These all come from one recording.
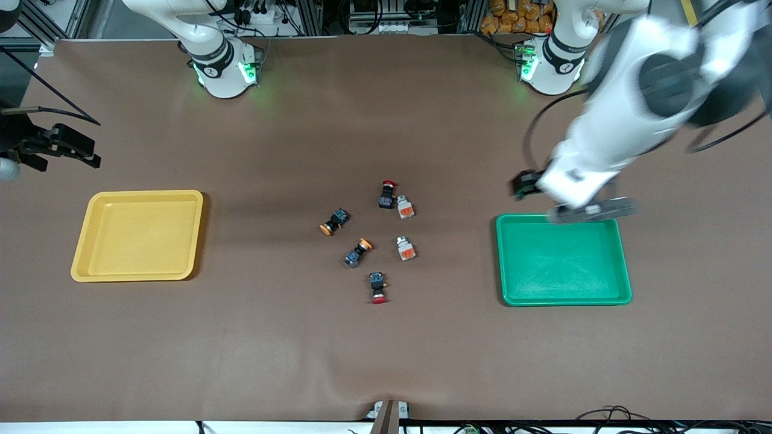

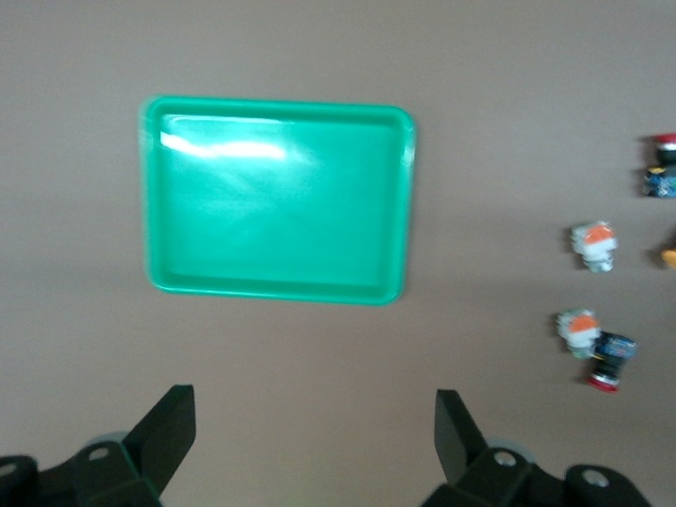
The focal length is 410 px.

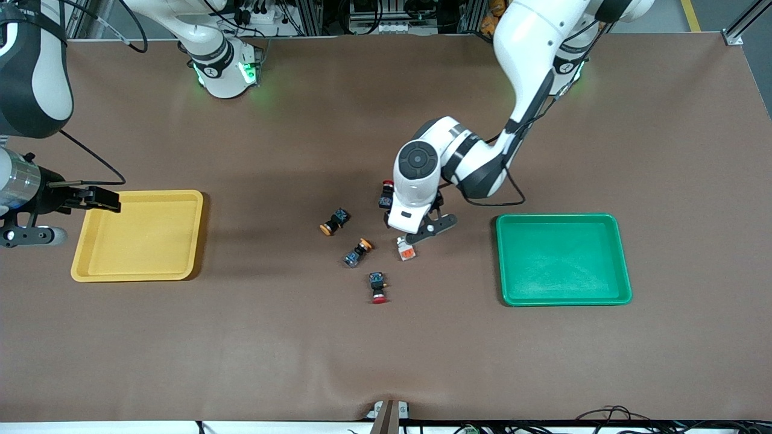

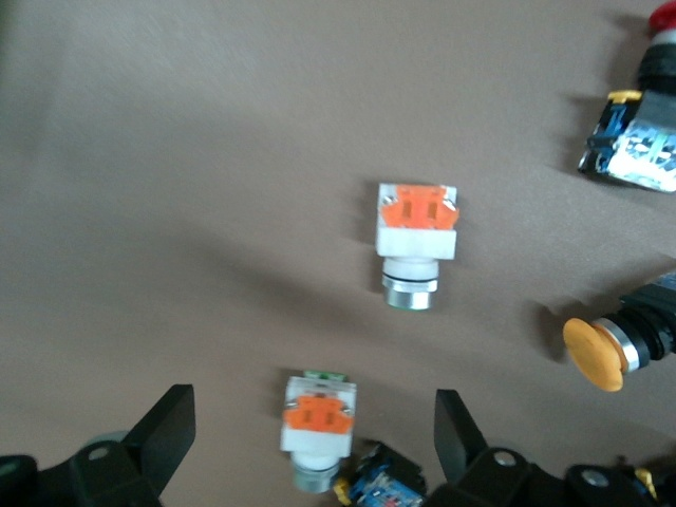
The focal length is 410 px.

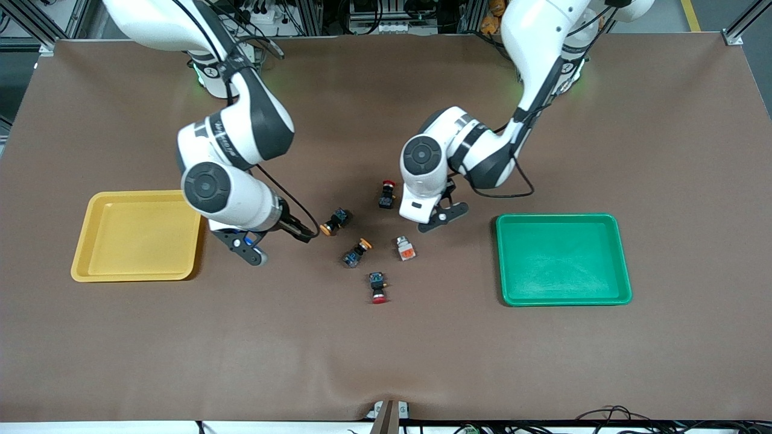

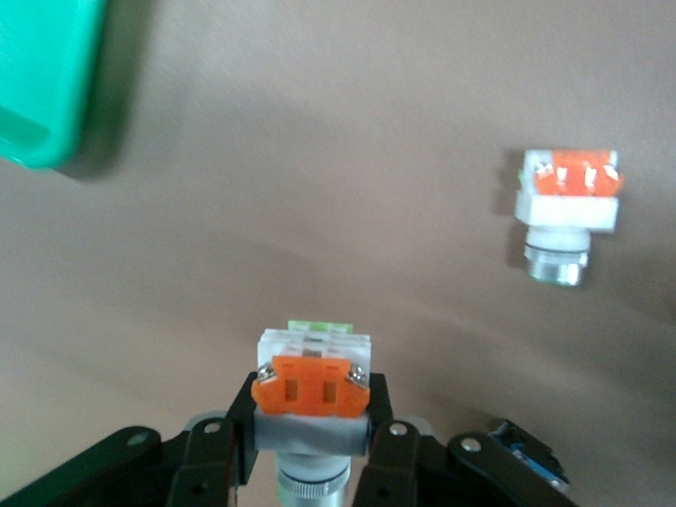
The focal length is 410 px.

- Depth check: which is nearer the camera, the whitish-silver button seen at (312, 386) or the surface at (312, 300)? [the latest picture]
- The whitish-silver button seen at (312, 386)
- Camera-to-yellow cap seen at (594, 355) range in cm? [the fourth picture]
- Approximately 19.9 cm
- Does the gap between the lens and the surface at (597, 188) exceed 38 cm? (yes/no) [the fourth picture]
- No
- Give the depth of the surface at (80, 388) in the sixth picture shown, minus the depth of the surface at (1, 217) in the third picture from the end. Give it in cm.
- 6.3 cm
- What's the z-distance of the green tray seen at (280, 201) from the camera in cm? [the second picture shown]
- Approximately 54.3 cm
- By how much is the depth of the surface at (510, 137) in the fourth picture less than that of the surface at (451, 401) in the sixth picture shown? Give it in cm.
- 3.7 cm
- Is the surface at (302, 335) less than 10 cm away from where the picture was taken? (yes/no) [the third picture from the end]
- No
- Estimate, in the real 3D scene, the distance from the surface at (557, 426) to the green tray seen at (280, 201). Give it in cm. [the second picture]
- Approximately 52.0 cm
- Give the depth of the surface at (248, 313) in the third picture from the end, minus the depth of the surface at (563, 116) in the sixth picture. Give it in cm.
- 3.7 cm
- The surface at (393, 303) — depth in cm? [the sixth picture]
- Approximately 23.7 cm
